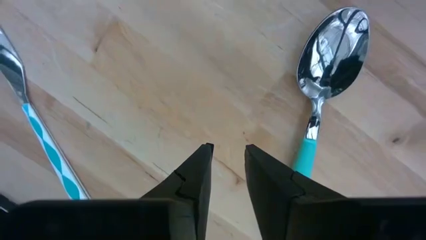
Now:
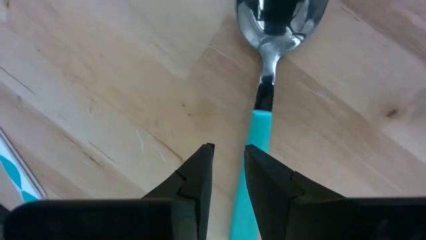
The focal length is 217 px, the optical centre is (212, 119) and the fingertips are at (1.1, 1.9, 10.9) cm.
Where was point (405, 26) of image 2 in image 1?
[405, 85]
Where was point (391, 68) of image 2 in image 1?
[395, 110]
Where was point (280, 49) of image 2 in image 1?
[324, 96]
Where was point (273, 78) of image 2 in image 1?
[318, 116]
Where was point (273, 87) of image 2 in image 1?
[318, 122]
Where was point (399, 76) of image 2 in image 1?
[401, 116]
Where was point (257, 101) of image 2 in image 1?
[305, 131]
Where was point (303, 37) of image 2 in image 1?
[341, 89]
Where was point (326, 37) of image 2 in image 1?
[356, 91]
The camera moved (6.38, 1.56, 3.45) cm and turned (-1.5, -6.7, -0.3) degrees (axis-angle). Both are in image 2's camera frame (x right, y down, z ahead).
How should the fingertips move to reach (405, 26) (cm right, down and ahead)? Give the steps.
Same point in image 1: (405, 85)
Lens distortion: small
Corrected for the turn = (405, 85) rotated by (1.5, 6.7, 0.3) degrees = (457, 76)
Shift in x = 457 - 405 = 52 px
Pixels from centre = 457 - 212 = 245 px
Depth = (focal length * move right - pixels from centre * move ahead) / shift = (217 * 6.38 - 245 * 3.45) / 52 = (1384.46 - 845.25) / 52 = 539.21 / 52 = 10.4 cm
Right of the camera: about 9.4 cm
Down from the camera: about -4.5 cm
From the fingertips = (right, down, depth) - fingertips = (9.4, -4.5, 10.4) - (1.1, 1.9, 10.9) = (8.3, -6.4, -0.5) cm
Between the fingers? no
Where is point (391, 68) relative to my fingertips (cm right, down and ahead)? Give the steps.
Same point in image 1: (395, 110)
Lens distortion: small
Corrected for the turn = (395, 110) rotated by (1.5, 6.7, 0.3) degrees = (444, 104)
Shift in x = 444 - 391 = 53 px
Pixels from centre = 444 - 212 = 232 px
Depth = (focal length * move right - pixels from centre * move ahead) / shift = (217 * 6.38 - 232 * 3.45) / 53 = (1384.46 - 800.4) / 53 = 584.06 / 53 = 11.0 cm
Right of the camera = (x - centre x) * depth / focal length = (391 - 212) * 11.0 / 217 = 9.1 cm
Down from the camera = (y - centre y) * depth / focal length = (68 - 119) * 11.0 / 217 = -2.6 cm
From the fingertips = (right, down, depth) - fingertips = (9.1, -2.6, 11.0) - (1.1, 1.9, 10.9) = (8.0, -4.5, 0.1) cm
Between the fingers? no
